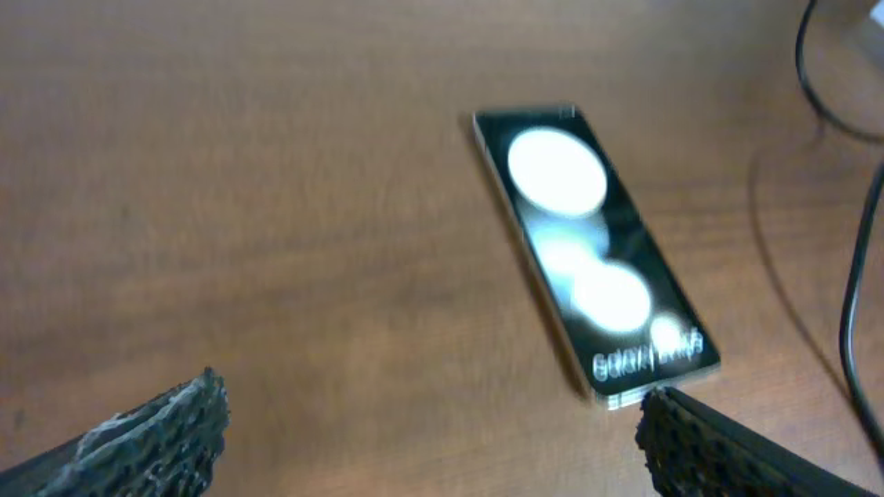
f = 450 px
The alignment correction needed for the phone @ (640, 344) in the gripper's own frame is 0.089 meters to the right and 0.053 meters down.
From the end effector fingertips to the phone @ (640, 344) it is 0.137 meters.
